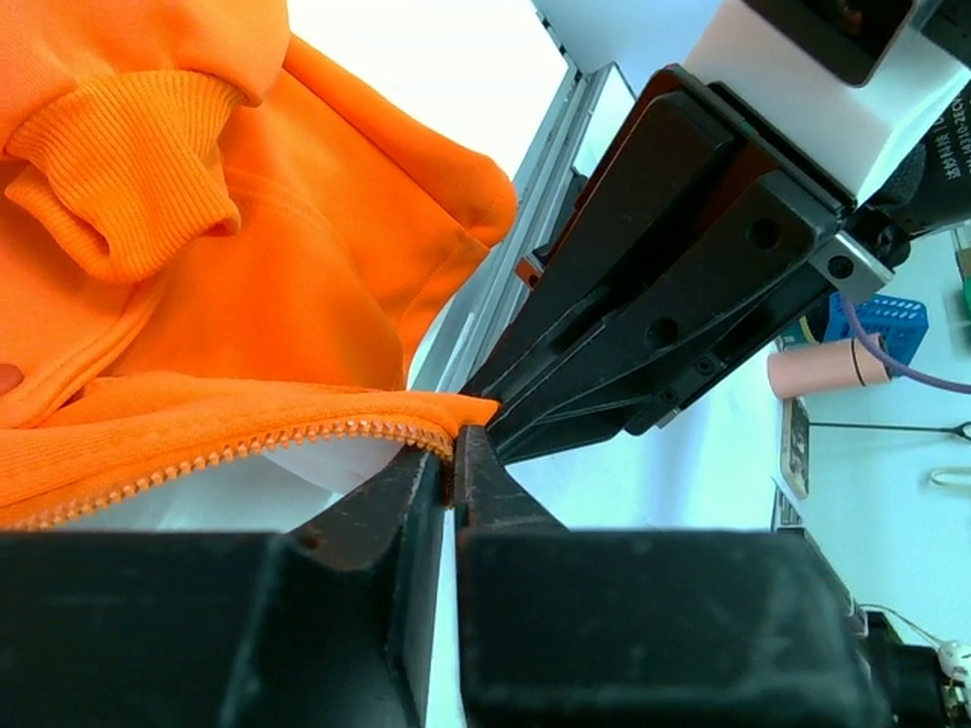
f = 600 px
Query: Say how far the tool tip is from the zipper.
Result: Approximately 0.025 meters.
